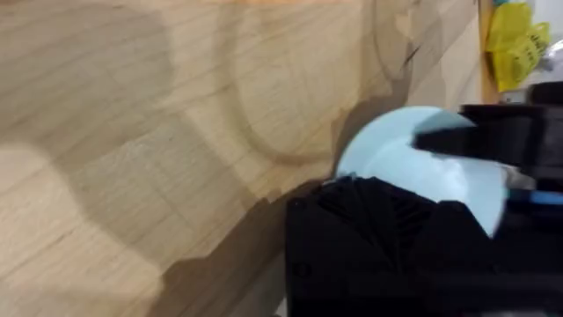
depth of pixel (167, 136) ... 12 cm.
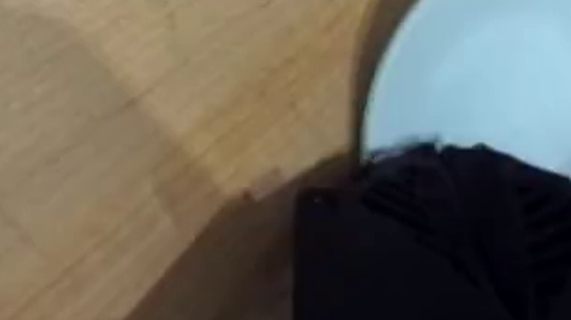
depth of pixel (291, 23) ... 17 cm.
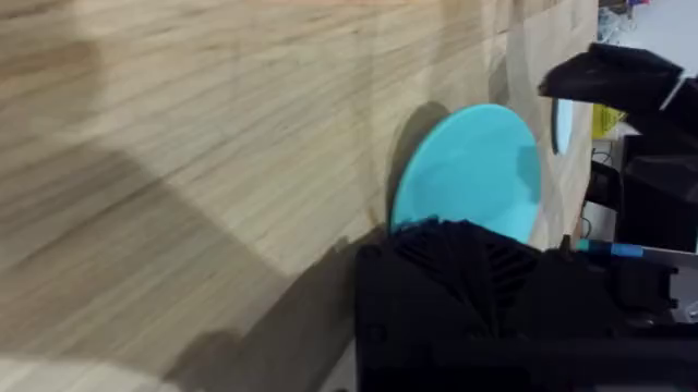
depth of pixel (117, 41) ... 9 cm.
